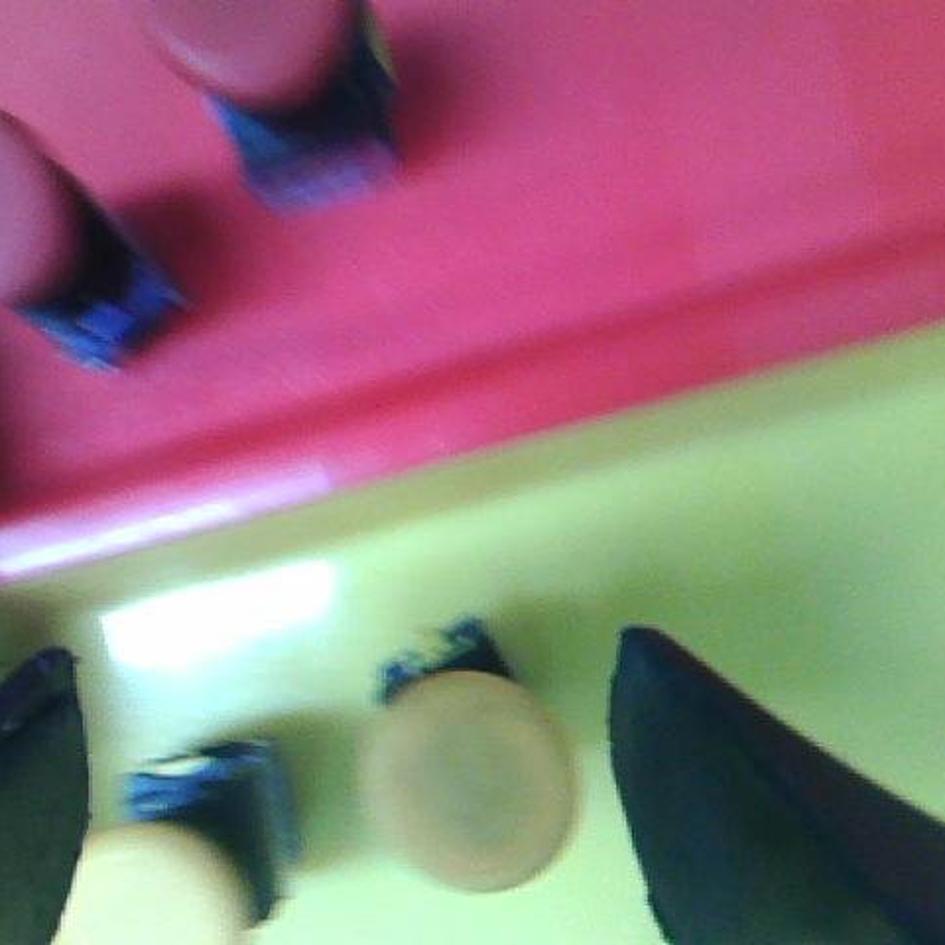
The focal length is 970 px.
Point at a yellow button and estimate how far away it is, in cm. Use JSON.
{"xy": [469, 768], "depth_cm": 16.8}
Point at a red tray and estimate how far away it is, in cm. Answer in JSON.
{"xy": [652, 201], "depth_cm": 23.9}
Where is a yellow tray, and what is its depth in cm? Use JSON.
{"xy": [780, 520], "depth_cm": 23.4}
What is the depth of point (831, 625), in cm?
23.2
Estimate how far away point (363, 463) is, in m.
0.22
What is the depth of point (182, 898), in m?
0.17
